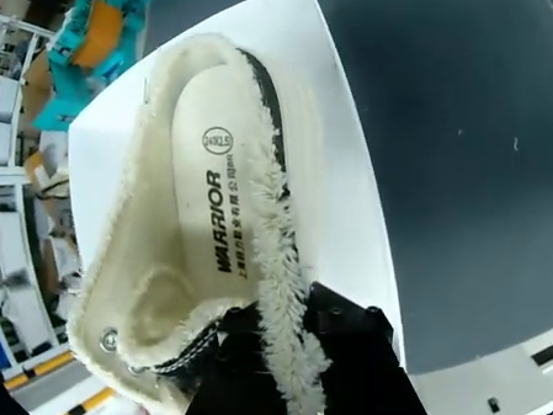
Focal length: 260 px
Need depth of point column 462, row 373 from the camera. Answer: 23 centimeters
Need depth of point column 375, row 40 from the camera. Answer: 23 centimeters
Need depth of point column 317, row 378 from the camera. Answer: 7 centimeters
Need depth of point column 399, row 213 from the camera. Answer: 24 centimeters
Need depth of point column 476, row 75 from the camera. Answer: 20 centimeters
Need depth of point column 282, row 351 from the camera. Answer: 8 centimeters
